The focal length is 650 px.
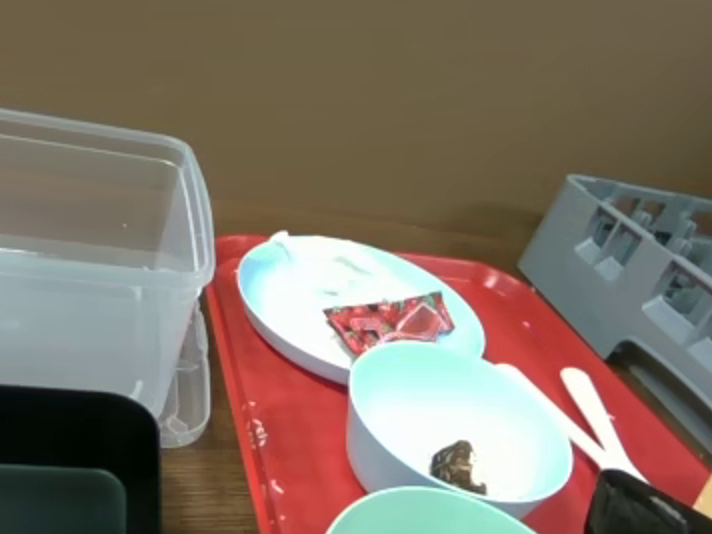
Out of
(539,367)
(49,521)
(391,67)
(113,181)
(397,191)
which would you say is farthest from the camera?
(397,191)

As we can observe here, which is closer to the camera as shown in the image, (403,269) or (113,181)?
(113,181)

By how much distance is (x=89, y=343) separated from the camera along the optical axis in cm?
28.2

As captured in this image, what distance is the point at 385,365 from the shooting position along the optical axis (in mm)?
381

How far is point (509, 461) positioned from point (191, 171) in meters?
0.244

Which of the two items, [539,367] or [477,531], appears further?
[539,367]

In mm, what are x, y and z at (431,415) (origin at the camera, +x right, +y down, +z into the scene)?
(42, 86, 384)

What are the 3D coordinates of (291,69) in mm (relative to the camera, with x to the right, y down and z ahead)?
(-59, -177, 579)

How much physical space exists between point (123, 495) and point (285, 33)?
0.414 m

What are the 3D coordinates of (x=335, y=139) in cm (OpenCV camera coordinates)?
(-2.2, -12.3, 62.6)

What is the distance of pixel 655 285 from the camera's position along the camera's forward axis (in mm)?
527

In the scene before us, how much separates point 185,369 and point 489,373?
18.0cm

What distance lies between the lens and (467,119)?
661mm

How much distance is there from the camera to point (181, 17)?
1.730ft

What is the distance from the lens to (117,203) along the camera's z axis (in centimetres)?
43.1

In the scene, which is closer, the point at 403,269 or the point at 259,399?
the point at 259,399

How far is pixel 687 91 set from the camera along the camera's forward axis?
727 millimetres

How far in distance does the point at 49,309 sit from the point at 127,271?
38 millimetres

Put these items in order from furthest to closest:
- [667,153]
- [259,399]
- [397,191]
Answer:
[667,153], [397,191], [259,399]

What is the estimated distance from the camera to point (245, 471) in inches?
13.01

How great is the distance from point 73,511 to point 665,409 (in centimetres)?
43.0

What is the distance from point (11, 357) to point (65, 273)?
0.173ft

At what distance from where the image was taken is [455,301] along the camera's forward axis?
20.41 inches
